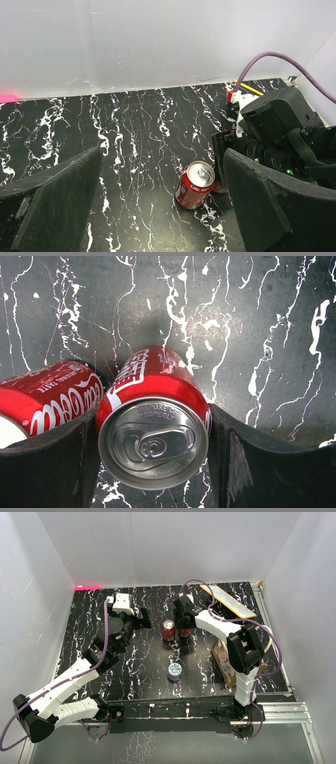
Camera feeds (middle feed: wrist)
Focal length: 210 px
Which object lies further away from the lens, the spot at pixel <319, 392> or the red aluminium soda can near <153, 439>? spot at pixel <319, 392>
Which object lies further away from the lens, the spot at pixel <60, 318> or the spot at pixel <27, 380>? spot at pixel <60, 318>
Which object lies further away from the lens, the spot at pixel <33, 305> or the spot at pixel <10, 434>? spot at pixel <33, 305>
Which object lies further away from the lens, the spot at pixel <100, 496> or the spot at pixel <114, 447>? spot at pixel <100, 496>
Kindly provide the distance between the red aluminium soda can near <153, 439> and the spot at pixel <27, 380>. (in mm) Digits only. 87
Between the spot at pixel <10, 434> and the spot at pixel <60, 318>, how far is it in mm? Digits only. 129
